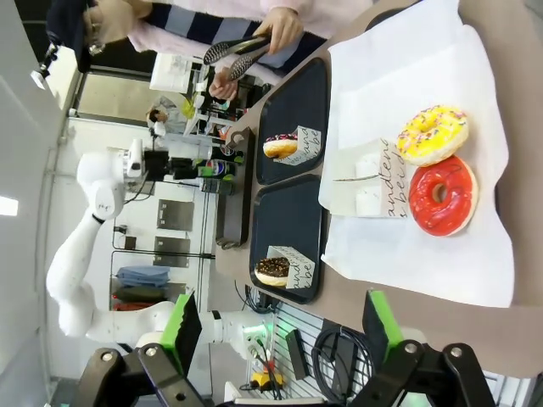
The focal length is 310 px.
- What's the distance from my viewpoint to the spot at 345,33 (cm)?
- 48.8 centimeters.
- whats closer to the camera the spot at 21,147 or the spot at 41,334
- The nearer one is the spot at 21,147.
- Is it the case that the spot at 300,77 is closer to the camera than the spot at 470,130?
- no
